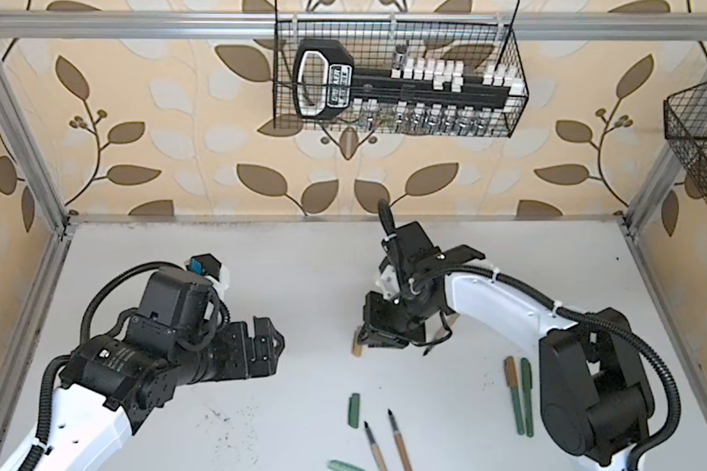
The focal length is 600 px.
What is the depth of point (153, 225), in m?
1.251
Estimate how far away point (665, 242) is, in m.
1.196
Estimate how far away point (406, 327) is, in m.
0.894
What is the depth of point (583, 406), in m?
0.575
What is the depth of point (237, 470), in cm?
91.1
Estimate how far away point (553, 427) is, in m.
0.617
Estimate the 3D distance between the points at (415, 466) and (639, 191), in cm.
73.9
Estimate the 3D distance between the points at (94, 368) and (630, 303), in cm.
96.3
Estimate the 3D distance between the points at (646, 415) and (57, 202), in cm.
111.3
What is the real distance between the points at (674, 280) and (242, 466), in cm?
88.2
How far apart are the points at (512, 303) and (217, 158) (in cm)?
70.4
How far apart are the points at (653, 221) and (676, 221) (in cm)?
7.0
